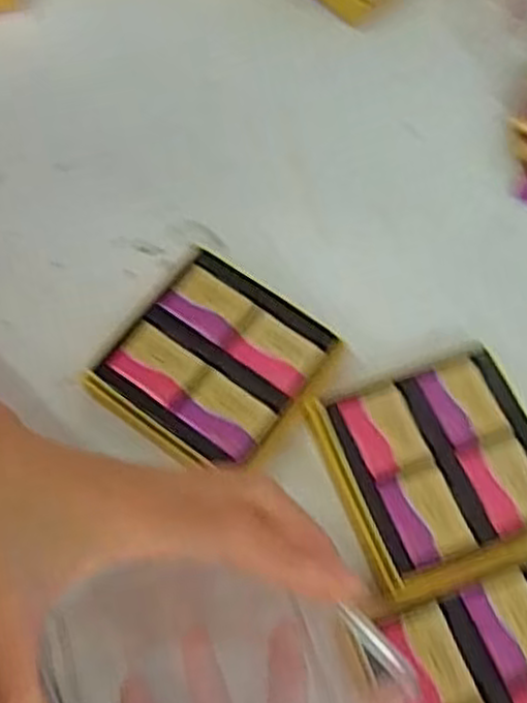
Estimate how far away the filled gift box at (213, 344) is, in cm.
39.9
